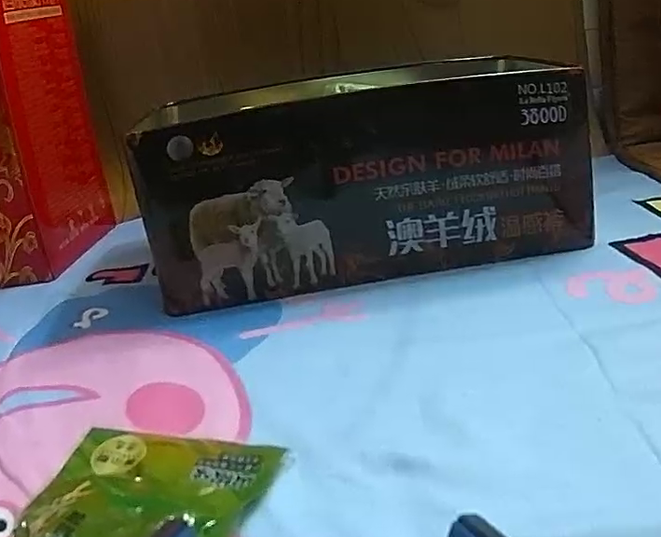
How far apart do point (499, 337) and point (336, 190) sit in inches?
3.68

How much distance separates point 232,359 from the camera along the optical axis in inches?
10.22

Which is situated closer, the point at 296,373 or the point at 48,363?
the point at 296,373

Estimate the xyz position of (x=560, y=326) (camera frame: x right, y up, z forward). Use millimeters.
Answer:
(85, -20, 247)

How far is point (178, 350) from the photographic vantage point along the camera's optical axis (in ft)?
0.892

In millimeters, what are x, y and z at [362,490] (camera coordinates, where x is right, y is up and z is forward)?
(9, -60, 181)

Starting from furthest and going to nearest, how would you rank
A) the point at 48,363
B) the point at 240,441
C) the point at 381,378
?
the point at 48,363 → the point at 381,378 → the point at 240,441

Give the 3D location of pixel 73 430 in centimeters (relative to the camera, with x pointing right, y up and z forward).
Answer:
(-9.1, -5.5, 22.9)

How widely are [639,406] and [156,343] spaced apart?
7.44 inches

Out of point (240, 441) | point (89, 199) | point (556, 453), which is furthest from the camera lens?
point (89, 199)

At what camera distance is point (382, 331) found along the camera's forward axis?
0.264 m

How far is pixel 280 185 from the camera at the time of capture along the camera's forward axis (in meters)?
0.289

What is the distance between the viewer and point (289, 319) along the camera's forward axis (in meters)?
0.285

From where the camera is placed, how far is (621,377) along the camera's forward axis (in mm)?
211

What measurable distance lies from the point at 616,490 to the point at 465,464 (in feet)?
0.142

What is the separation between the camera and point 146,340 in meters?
0.286

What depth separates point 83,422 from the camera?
9.18 inches

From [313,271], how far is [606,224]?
6.17 inches

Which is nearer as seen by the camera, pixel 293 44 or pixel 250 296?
pixel 250 296

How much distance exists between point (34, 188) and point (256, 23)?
0.191m

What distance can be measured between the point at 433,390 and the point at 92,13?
0.382 metres

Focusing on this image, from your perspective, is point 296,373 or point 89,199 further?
point 89,199

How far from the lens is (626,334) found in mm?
236
